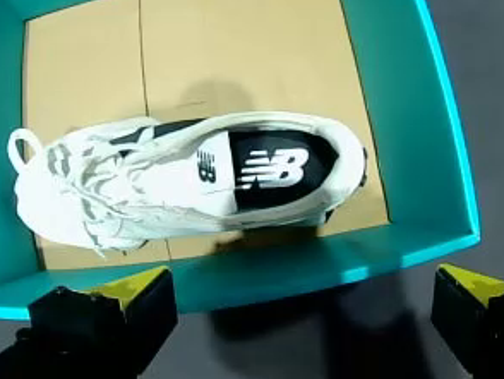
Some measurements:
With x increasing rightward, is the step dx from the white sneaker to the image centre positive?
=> yes
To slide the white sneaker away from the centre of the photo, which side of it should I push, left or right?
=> right
